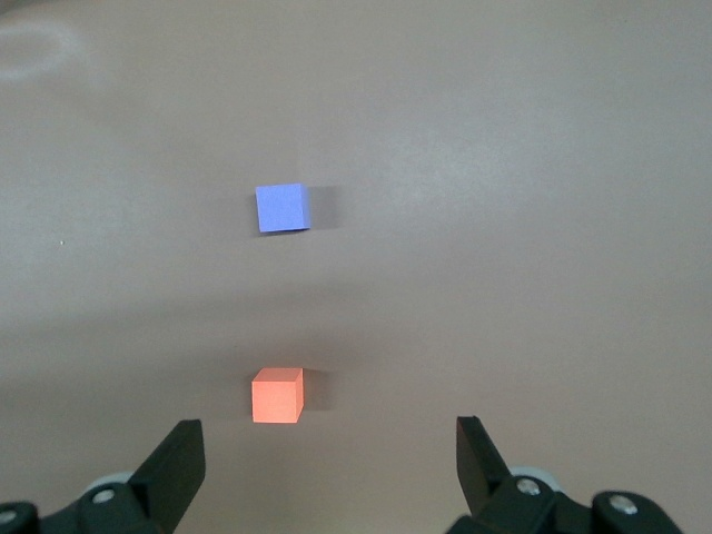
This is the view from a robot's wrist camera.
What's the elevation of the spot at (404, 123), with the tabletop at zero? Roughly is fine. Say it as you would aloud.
zero centimetres

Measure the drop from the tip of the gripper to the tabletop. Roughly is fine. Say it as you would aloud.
forty-seven centimetres

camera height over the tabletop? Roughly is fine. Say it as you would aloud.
sixty-two centimetres

